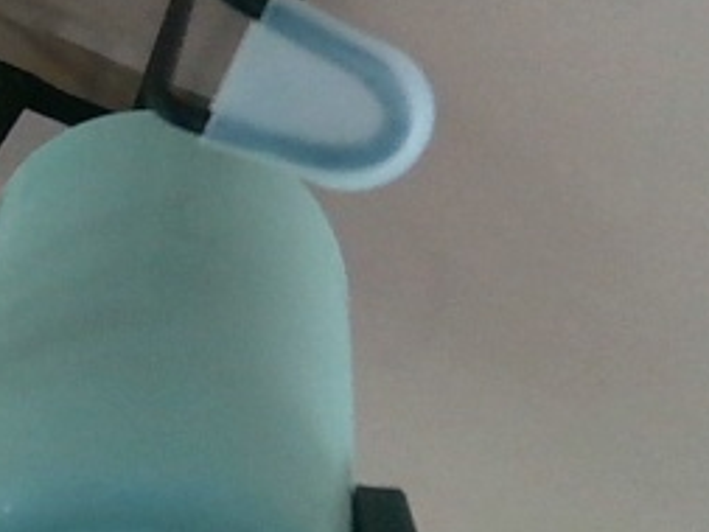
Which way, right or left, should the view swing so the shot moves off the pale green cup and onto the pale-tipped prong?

right

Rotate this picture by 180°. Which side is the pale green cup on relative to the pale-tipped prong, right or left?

right

